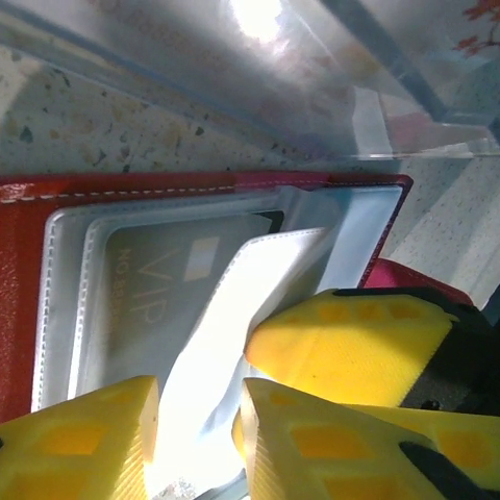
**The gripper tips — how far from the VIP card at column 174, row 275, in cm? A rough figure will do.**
3

